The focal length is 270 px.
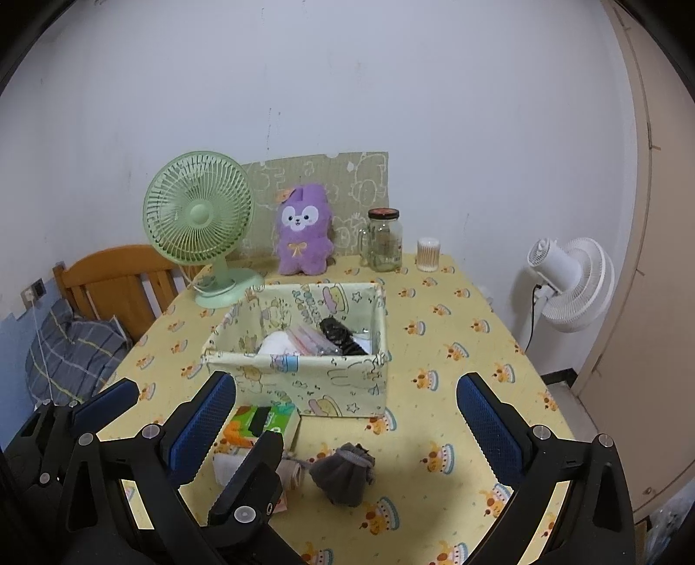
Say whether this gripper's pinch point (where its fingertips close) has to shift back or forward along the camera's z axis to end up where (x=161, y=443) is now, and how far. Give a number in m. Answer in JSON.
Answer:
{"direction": "back", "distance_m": 0.070}

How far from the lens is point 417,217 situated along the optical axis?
0.68 metres

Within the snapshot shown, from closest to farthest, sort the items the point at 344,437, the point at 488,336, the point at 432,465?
1. the point at 432,465
2. the point at 344,437
3. the point at 488,336

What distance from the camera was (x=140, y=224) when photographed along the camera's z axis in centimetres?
66.0

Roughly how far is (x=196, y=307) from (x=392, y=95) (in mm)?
689

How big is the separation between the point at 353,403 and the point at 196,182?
16.74 inches

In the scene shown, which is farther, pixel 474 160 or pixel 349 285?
pixel 474 160

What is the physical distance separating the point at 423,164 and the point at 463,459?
0.64 meters

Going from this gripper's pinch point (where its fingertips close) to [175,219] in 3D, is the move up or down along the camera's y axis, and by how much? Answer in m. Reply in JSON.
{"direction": "up", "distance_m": 0.173}

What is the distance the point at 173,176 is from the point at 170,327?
29.9cm

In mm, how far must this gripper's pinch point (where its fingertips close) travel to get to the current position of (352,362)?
111

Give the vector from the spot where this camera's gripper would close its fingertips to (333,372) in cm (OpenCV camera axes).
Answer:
(-1.2, 3.3, 11.6)

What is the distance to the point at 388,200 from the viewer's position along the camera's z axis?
657mm

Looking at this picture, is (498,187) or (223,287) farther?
(498,187)

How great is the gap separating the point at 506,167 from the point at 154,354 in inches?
37.42

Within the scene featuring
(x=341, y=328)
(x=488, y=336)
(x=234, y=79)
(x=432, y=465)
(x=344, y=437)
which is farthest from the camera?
(x=234, y=79)

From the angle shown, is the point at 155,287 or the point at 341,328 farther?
the point at 155,287

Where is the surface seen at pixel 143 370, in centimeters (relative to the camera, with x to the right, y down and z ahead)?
(-34.7, 12.6, 35.2)

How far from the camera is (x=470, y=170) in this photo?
0.60m

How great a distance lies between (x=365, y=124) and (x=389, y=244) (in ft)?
1.02

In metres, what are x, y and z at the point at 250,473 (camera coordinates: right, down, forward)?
(-0.033, 0.061, 0.075)

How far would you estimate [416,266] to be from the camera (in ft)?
2.13

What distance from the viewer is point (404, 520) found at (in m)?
0.17

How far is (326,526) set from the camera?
17.5cm

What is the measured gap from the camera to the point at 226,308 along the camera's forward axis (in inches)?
20.65

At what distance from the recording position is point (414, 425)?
0.888 ft

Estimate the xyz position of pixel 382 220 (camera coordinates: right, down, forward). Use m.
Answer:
(0.080, -0.170, 0.571)
